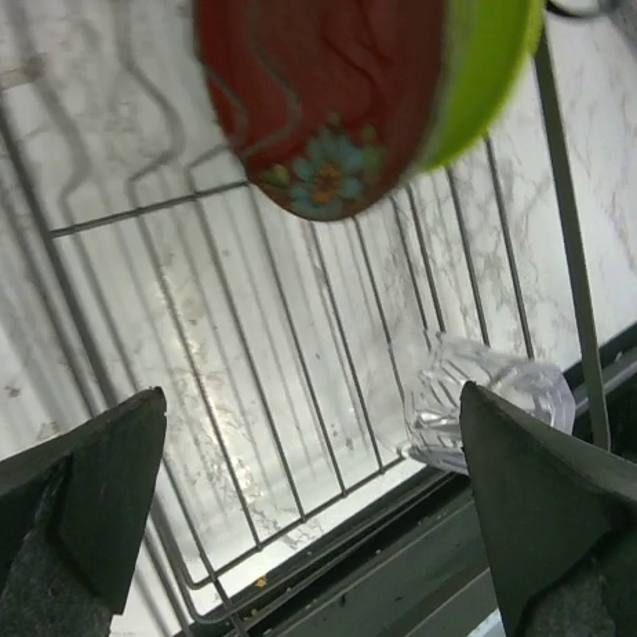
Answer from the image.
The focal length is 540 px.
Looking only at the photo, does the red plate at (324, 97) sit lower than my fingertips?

No.

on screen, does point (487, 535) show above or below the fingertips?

Point (487, 535) appears below the fingertips in the camera image.

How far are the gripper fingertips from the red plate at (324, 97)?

Something like 14.9 centimeters.

